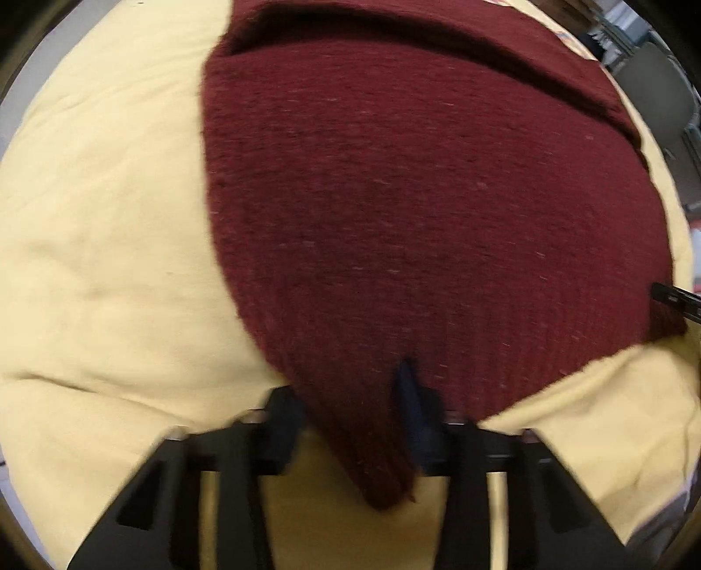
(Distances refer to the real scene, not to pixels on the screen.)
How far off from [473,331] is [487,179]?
0.073 m

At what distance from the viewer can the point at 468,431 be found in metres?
0.067

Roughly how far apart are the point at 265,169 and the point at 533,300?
13.8 cm

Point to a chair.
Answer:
(657, 88)

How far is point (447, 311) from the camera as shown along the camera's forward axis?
0.346 ft

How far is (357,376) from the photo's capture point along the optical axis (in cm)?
10.0

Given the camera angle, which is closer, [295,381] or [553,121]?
[295,381]

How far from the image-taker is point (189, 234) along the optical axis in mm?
105

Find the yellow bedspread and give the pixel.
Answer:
(96, 228)

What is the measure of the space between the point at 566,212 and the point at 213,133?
19.6 cm

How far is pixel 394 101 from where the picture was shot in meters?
0.112

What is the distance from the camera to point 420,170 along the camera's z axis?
109mm

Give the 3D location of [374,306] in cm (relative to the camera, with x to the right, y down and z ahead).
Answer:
(0.8, 0.3, 10.3)

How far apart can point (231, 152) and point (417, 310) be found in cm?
11.0

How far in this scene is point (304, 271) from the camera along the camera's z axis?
10.3 cm

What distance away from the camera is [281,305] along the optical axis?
0.333 ft

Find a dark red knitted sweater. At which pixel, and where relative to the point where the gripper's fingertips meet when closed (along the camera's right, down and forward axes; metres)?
[416, 197], offset (0.027, -0.077, -0.023)

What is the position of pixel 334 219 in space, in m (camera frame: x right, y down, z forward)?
(-0.007, -0.031, 0.105)
